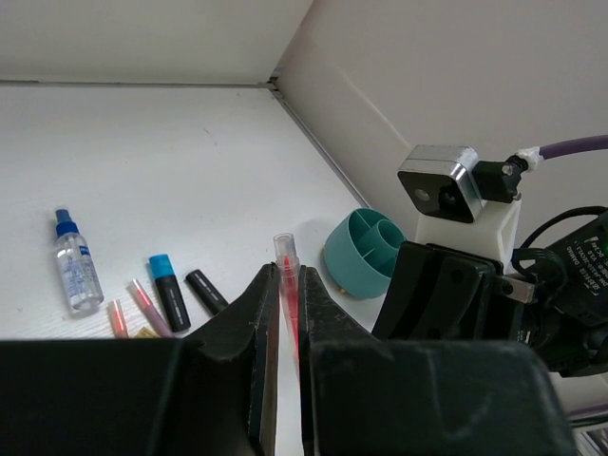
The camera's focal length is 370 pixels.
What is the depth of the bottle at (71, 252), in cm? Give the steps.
Actual size ~ 13.0 cm
Endpoints: (58, 209), (90, 313)
Size in the image = sqrt((90 - 58)**2 + (313 - 209)**2) = 109 px
Depth = focal length * actual size / size in the image = 370 * 13.0 / 109 = 44.1 cm
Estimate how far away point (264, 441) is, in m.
0.080
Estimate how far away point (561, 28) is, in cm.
58.2
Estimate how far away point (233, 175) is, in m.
0.670
